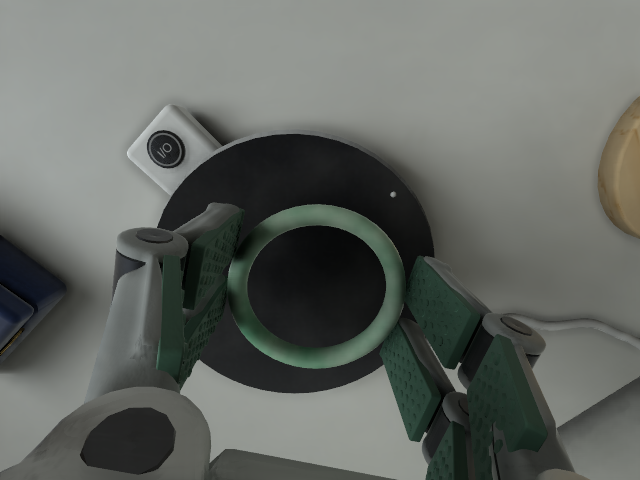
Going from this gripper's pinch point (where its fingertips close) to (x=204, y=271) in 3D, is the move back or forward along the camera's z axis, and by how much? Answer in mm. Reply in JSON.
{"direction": "back", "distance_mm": 37}

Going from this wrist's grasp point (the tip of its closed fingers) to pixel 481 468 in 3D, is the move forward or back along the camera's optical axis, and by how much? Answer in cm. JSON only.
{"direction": "back", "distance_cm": 6.3}

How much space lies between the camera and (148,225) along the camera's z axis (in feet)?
0.627

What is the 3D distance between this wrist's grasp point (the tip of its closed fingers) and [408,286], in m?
0.040

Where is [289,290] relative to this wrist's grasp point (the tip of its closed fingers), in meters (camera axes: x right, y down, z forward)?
(-0.015, 0.002, 0.045)

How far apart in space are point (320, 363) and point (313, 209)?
0.068 metres

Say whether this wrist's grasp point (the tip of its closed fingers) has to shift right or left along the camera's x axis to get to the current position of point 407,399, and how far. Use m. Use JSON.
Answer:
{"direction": "right", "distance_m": 0.032}

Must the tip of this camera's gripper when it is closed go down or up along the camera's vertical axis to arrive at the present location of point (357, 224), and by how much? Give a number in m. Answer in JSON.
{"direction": "up", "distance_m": 0.030}

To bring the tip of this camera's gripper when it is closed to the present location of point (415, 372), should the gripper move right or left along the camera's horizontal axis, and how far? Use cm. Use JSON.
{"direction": "right", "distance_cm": 3.4}

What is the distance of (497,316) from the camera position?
3.68 inches

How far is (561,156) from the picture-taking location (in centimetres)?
18.6

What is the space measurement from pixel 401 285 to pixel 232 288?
6.7 cm

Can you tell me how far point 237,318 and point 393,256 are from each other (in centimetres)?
6.8

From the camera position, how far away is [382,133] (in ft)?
0.587

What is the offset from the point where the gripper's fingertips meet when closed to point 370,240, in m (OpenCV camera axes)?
(0.020, -0.024, -0.002)

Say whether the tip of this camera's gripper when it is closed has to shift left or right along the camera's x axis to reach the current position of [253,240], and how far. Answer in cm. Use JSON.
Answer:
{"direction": "left", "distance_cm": 2.4}

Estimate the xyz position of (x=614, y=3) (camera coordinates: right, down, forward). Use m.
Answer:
(0.147, -0.118, 0.163)

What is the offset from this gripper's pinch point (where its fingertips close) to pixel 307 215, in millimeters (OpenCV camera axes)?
(-4, -33, -6)

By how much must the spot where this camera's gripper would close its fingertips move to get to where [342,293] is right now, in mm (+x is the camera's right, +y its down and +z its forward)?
(13, 4, 46)

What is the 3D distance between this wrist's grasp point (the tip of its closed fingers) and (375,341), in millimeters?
33
